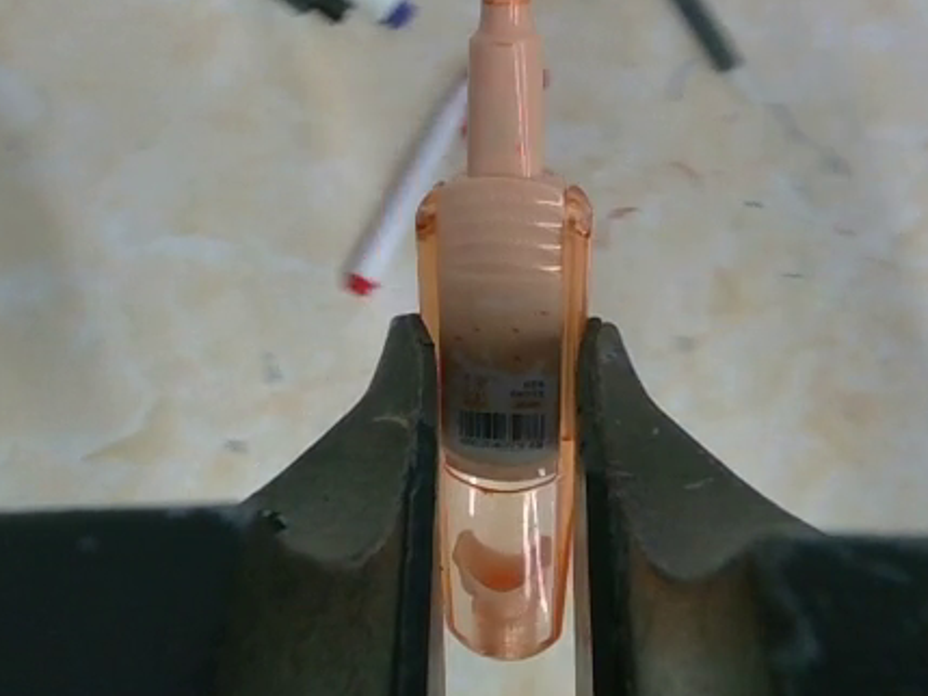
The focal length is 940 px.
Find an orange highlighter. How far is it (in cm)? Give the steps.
Position in the image: (505, 219)
Opposite edges: (422, 306), (587, 306)
Apparent size = 587 − 422 = 165 px
True size ≈ 2.5 cm
Depth = focal length × true size / apparent size = 940 × 2.5 / 165 = 14.2 cm
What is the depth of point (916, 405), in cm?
40.4
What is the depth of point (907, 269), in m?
0.407
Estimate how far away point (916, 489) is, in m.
0.400
